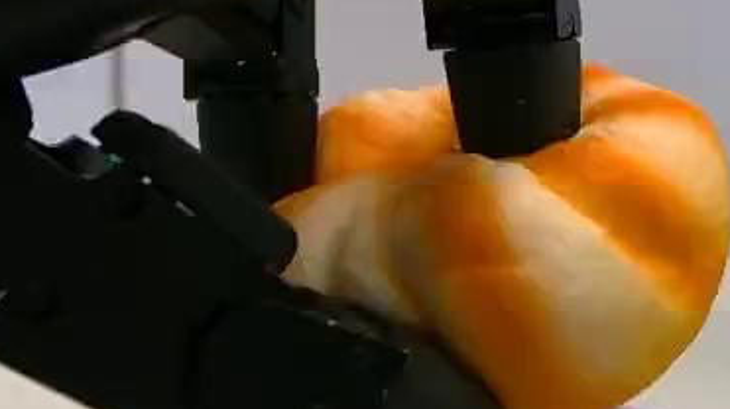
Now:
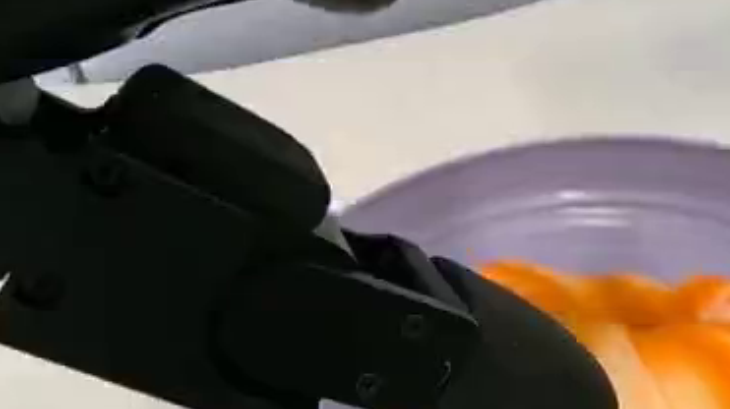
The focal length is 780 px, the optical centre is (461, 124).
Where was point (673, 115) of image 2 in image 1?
[707, 401]
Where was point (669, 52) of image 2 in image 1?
[708, 332]
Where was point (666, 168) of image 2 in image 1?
out of view
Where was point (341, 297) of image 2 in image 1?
on the gripper
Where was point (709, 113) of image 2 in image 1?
out of view
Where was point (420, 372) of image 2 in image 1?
on the gripper
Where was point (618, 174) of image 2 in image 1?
out of view
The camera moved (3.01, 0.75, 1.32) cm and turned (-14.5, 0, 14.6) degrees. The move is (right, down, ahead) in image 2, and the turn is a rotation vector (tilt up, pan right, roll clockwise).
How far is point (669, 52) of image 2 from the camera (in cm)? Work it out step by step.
Match in image 1: (708, 332)
Lens distortion: small
Without the rotation = (708, 332) rotated by (14.5, 0, -14.6) degrees = (721, 65)
Parallax in x = 721 - 669 = 52 px
Pixels from centre = 721 - 461 = 260 px
Depth = (focal length * move right - pixels from centre * move ahead) / parallax = (780 * 3.01 - 260 * 1.32) / 52 = (2347.8 - 343.2) / 52 = 2004.6 / 52 = 38.5 cm
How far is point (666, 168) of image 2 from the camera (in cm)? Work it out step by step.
Match in image 1: out of view, so can't triangulate
Depth by eye ≈ 26.0 cm
